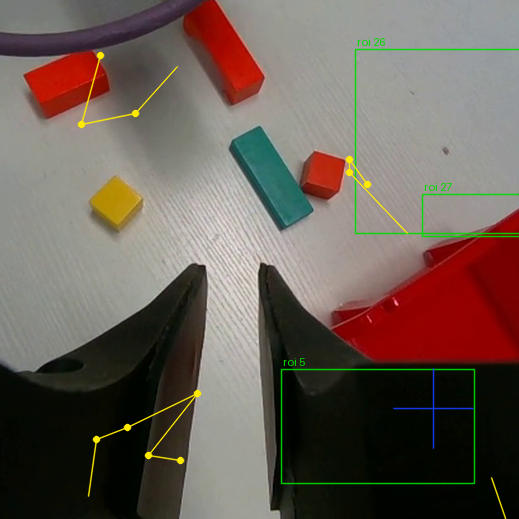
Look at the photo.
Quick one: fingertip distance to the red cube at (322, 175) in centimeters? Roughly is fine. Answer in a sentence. The red cube at (322, 175) is located 22 cm from the end effector's fingertips.
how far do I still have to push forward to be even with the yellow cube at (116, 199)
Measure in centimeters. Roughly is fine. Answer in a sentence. The fingertips would come level with the yellow cube at (116, 199) after a forward move of 14 cm.
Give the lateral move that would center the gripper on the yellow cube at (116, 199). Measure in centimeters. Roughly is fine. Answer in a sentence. Laterally, the yellow cube at (116, 199) lies away from the gripper tips by 8 cm to the left.
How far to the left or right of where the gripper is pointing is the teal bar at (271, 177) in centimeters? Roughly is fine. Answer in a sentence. The side offset from the fingertips to the teal bar at (271, 177) works out to 2 cm to the right.
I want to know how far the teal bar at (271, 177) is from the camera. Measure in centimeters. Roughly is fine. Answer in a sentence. In this image, the depth of the teal bar at (271, 177) is roughly 36 cm.
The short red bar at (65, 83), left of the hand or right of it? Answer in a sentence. Horizontally, the short red bar at (65, 83) is offset from the gripper to the left.
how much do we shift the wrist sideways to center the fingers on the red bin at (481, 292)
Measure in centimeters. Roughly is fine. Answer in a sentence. Measured left/right from the fingertips, the red bin at (481, 292) sits 18 cm to the right.
